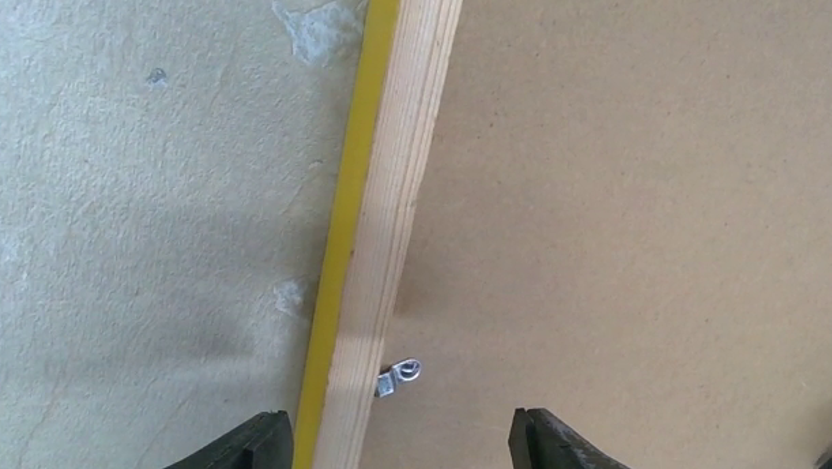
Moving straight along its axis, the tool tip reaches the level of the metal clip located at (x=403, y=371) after 3 cm.
